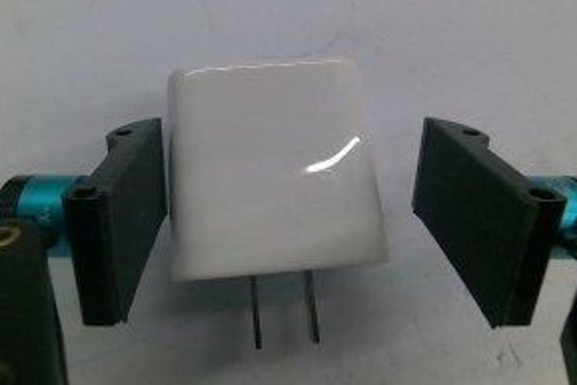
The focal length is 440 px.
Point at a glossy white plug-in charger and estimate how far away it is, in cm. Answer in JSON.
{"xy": [276, 198], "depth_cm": 8.7}
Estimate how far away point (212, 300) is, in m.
0.11
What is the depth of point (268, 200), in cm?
8.8
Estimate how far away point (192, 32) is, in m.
0.14
